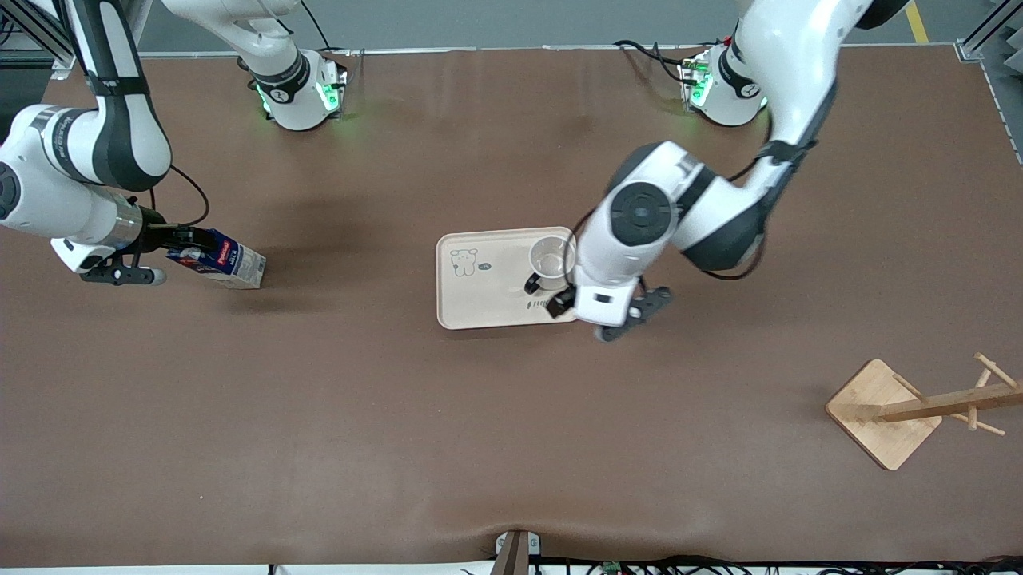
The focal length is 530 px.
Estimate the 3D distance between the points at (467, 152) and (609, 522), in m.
0.85
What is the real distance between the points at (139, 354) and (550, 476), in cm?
88.3
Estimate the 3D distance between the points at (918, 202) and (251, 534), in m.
1.56
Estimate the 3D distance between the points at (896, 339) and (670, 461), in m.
0.54
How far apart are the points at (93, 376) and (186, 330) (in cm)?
19.9
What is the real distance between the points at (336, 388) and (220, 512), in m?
0.30
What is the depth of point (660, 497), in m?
0.98
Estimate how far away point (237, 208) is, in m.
1.21
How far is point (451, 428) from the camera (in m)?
1.03
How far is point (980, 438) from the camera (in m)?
1.00
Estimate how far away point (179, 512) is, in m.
0.98
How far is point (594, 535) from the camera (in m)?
0.94
